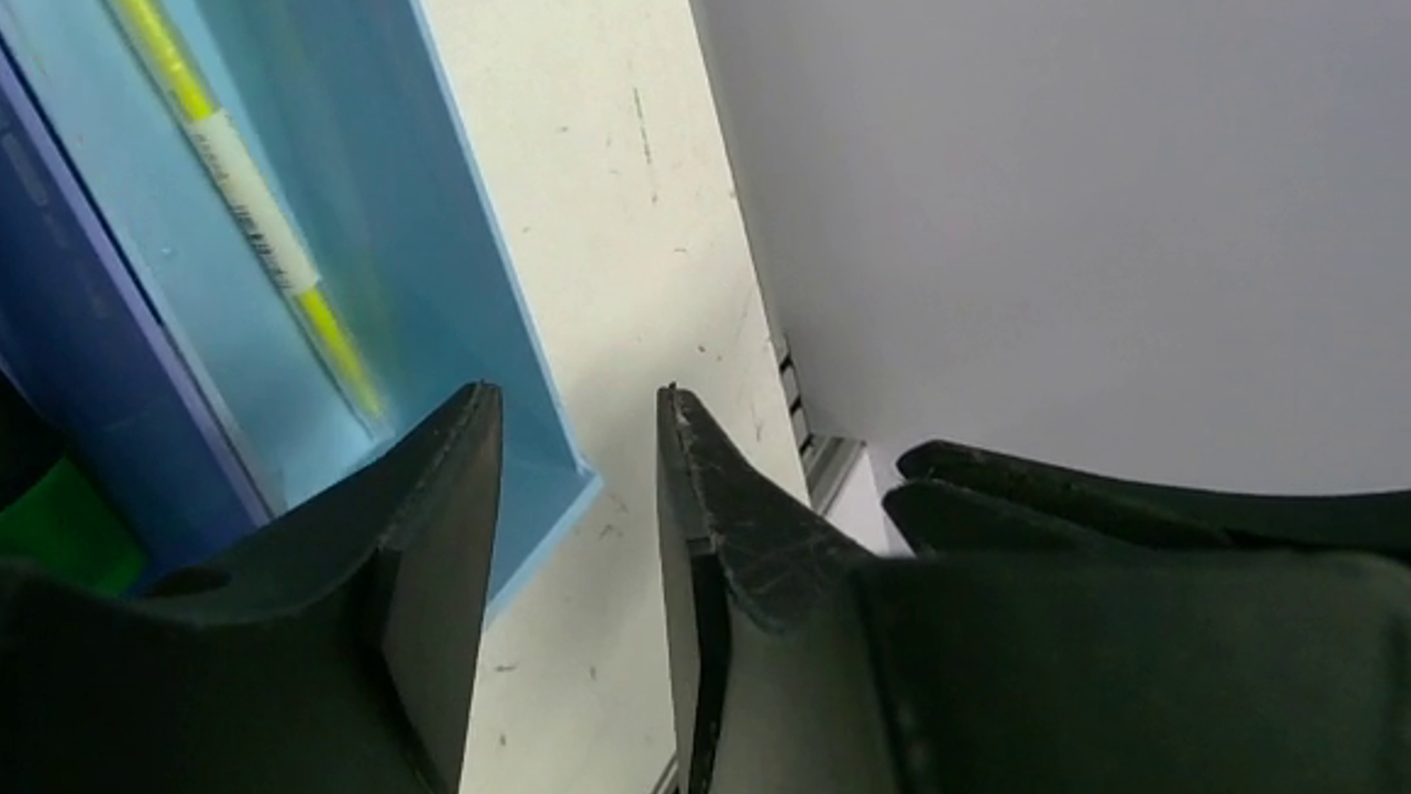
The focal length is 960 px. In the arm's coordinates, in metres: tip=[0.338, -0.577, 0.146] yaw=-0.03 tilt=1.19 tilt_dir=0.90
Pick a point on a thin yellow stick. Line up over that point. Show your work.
Thin yellow stick: at (216, 145)
Spot straight below the gripper: (152, 360)
Error right in the picture ≈ 0.015 m
Error up in the picture ≈ 0.049 m
Picture right, in the arm's axes = (cos(yaw), sin(yaw)) = (cos(-0.03), sin(-0.03)) = (1.000, -0.030)
Picture up, in the arm's axes = (-sin(yaw), cos(yaw)) = (0.030, 1.000)
Move = error right * picture right + error up * picture up = 0.015 * (1.000, -0.030) + 0.049 * (0.030, 1.000) = (0.016, 0.049) m
New position = tip + move = (0.338, -0.577) + (0.016, 0.049) = (0.354, -0.528) m
Length of the move = sqrt(0.016^2 + 0.049^2) = 0.052 m
Lined up before moving (within 0.02 m)? 0.052 >= 0.02, so no
